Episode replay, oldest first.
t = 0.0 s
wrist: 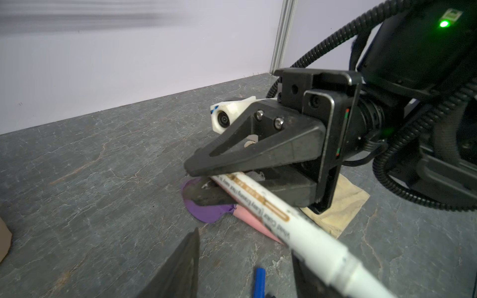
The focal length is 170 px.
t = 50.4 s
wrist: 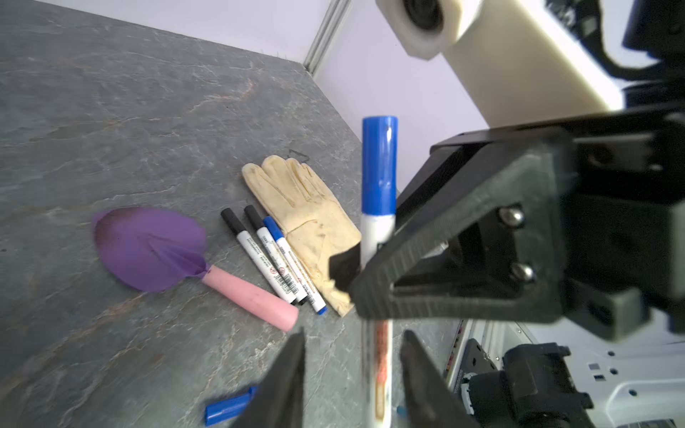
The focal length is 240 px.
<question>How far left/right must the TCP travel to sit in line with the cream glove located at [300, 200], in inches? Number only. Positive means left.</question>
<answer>2.7</answer>
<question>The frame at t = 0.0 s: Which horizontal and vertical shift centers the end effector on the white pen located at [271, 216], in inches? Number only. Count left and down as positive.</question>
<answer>-0.5, -1.2</answer>
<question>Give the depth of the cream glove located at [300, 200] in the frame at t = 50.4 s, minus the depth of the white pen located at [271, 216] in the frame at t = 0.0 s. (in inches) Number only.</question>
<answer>11.9</answer>
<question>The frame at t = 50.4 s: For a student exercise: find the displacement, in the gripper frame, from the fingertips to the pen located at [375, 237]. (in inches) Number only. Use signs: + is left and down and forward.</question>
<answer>-0.5, -1.4, 0.8</answer>
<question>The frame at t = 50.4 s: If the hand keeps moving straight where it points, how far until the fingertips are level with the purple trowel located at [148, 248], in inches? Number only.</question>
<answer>4.7</answer>
